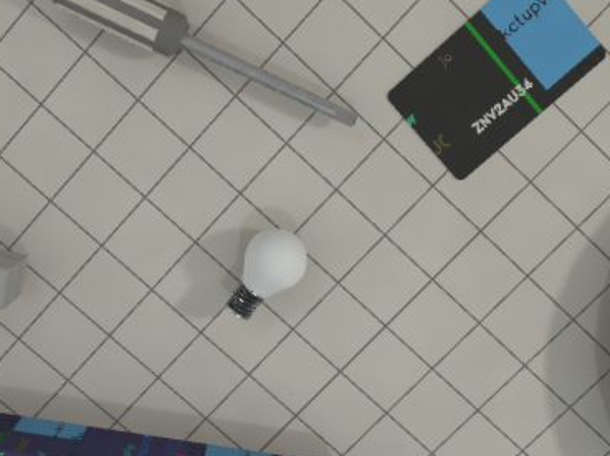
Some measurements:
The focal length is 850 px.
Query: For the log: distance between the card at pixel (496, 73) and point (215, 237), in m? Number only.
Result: 0.149
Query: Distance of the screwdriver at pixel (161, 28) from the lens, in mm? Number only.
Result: 368
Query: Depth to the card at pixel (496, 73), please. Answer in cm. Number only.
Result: 39.6
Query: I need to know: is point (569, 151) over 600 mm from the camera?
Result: nope
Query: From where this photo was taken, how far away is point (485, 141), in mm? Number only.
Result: 401
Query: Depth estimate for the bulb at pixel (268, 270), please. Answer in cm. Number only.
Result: 38.0
